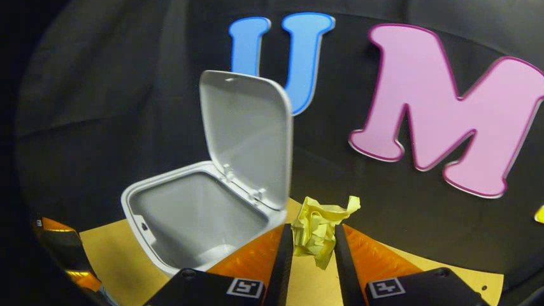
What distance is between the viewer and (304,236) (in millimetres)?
125

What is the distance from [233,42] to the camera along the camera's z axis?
0.489 m

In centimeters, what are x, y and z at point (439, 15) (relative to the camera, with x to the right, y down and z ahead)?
(27.0, -27.2, 17.5)

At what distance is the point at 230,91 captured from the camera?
0.253 m

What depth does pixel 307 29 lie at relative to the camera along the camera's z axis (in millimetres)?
359

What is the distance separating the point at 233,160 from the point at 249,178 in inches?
1.74

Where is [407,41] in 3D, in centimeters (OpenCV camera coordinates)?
(22.3, -22.0, 24.2)

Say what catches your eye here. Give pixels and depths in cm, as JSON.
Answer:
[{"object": "open bin", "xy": [197, 217], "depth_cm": 41.9}, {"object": "yellow crumpled paper", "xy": [319, 225], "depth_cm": 13.0}]

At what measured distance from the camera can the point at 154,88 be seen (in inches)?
24.09

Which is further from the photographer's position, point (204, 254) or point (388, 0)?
point (204, 254)

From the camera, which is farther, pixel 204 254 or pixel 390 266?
pixel 204 254

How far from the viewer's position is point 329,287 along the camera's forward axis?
1.257 feet

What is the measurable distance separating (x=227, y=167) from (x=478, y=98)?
0.466m

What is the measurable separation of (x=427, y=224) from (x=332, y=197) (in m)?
0.276

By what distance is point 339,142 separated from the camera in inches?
17.09

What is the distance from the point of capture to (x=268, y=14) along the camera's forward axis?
0.408 m

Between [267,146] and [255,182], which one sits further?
[255,182]

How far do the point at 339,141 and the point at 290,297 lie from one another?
17.29 inches
